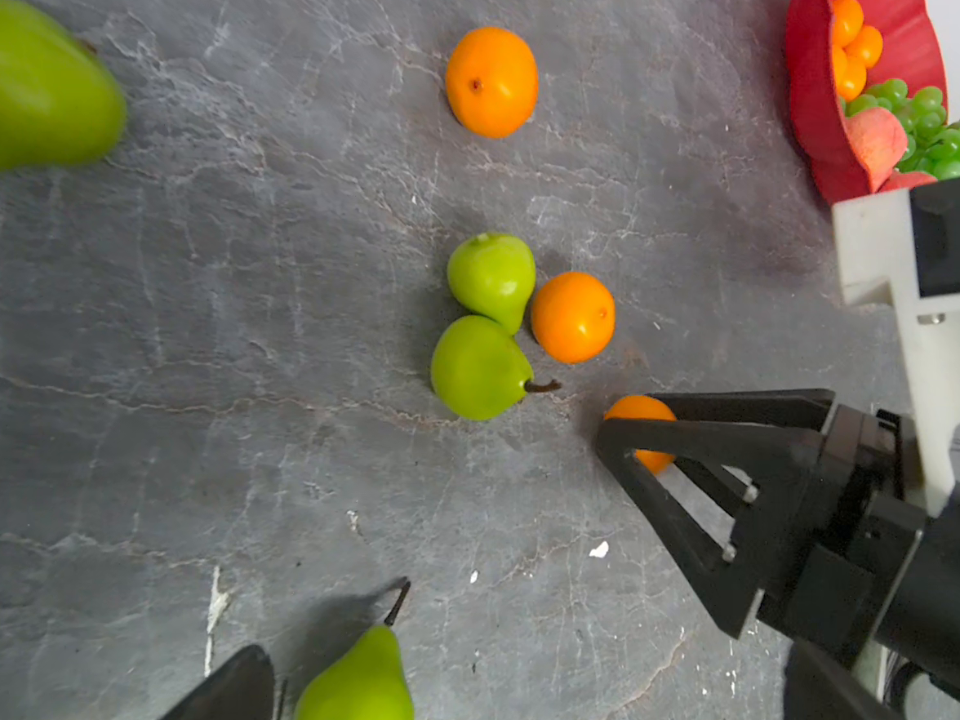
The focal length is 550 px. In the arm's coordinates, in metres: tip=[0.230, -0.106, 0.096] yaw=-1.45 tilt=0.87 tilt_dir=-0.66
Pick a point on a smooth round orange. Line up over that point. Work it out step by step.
Smooth round orange: pixel (490, 81)
Going straight down, the gripper lands at: (327, 565)
Gap right in the image ~ 0.039 m
Gap up in the image ~ 0.146 m
Image right, in the arm's axes = (cos(yaw), sin(yaw)) = (cos(-1.45), sin(-1.45)) = (0.121, -0.993)
Image up, in the arm's axes = (-sin(yaw), cos(yaw)) = (0.993, 0.121)
Move = gap right * image right + gap up * image up = 0.039 * (0.121, -0.993) + 0.146 * (0.993, 0.121) = (0.150, -0.021) m
Target = tip + move = (0.230, -0.106) + (0.150, -0.021) = (0.380, -0.127) m
Distance to move = sqrt(0.150**2 + (-0.021)**2) = 0.151 m
Lined up already (within 0.02 m)? 0.151 >= 0.02, so no
